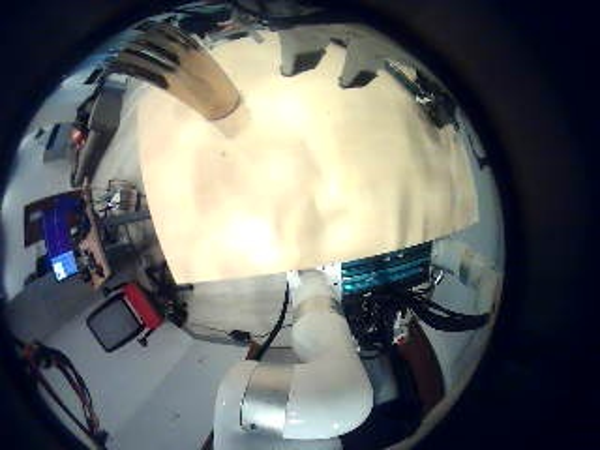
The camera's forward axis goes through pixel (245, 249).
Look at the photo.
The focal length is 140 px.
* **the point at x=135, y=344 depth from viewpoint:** 1.32 meters
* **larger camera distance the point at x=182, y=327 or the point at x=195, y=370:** the point at x=182, y=327
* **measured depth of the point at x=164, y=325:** 1.87 meters
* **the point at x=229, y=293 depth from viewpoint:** 1.42 meters
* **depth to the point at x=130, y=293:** 1.11 meters
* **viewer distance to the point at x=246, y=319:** 1.46 meters
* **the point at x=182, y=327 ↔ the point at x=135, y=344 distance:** 0.78 meters
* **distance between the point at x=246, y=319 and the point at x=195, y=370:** 0.88 meters
